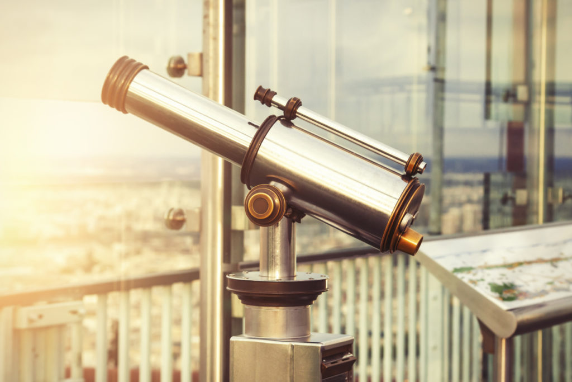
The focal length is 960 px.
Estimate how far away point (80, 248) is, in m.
2.59
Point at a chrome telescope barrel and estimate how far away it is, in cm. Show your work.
Location: (280, 160)
Opposite edges: (109, 75), (422, 237)
Size in the image = √((422 − 109)² + (237 − 75)²) = 352 px
Real size ≈ 71.2 cm
Distance = focal length × real size / size in the image = 960 × 71.2 / 352 = 194.2 cm
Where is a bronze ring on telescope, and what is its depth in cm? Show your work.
Location: (256, 147)
Opposite edges: (241, 181), (270, 115)
Size in the image = √((270 − 241)² + (181 − 115)²) = 72 px
Real size ≈ 14.6 cm
Distance = focal length × real size / size in the image = 960 × 14.6 / 72 = 194.7 cm
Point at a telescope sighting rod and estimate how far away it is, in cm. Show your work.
Location: (348, 134)
Opposite edges: (272, 98), (424, 169)
Size in the image = √((424 − 272)² + (169 − 98)²) = 168 px
Real size ≈ 34.4 cm
Distance = focal length × real size / size in the image = 960 × 34.4 / 168 = 196.6 cm
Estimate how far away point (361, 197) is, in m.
1.91
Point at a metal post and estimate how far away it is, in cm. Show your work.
Location: (278, 250)
Opposite edges: (276, 278), (282, 217)
Size in the image = √((282 − 276)² + (278 − 217)²) = 61 px
Real size ≈ 12.4 cm
Distance = focal length × real size / size in the image = 960 × 12.4 / 61 = 195.1 cm
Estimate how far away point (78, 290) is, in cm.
261.4
